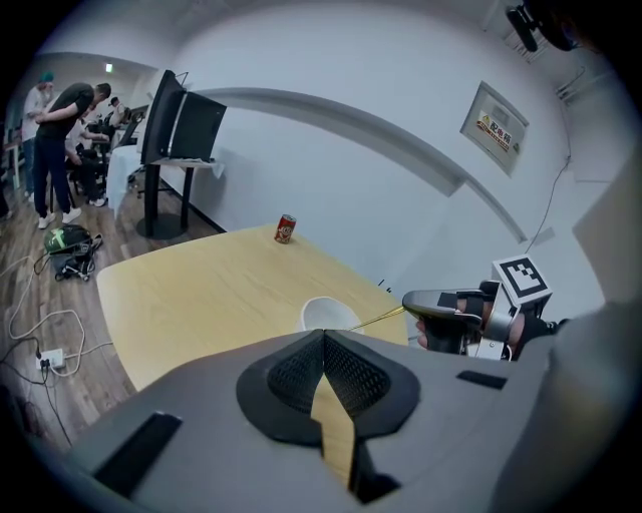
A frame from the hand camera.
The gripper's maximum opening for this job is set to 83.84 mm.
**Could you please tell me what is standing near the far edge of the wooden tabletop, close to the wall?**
It is a small red drink can.

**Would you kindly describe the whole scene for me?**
The view looks over a gripper towards a light wooden table in a white-walled room, with a few items on the table and another hand-held device at the right. On the left, several people are gathered in the background near some dark monitors. Cables and equipment lie on the wood-look floor.

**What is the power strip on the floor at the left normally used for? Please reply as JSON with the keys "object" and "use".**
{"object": "power strip", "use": "supplying electricity to several plugged-in devices"}

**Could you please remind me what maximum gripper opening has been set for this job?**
The maximum gripper opening is set to 83.84 mm.

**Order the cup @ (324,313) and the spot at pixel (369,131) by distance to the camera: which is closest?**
Between the cup @ (324,313) and the spot at pixel (369,131), the lens is nearest to the cup @ (324,313).

